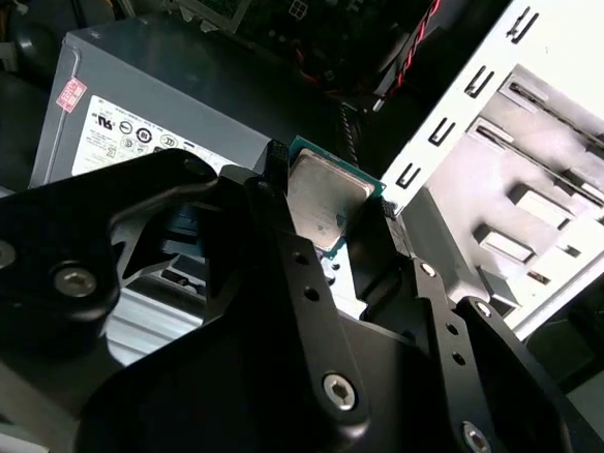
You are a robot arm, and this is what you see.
What's the distance to the spot at (x=31, y=157) from the camera position?
A: 10.9 centimetres
B: 23.5 centimetres
Answer: B
What's the camera depth reading for the spot at (x=185, y=18)?
A: 6.8 centimetres
B: 16.3 centimetres
C: 10.6 centimetres
D: 25.2 centimetres
Answer: D
The spot at (x=248, y=111) — depth?
A: 41.8 centimetres
B: 90.0 centimetres
C: 9.0 centimetres
D: 19.4 centimetres
Answer: D
Estimate depth: the spot at (x=499, y=281).
A: 39.6 centimetres
B: 62.3 centimetres
Answer: A
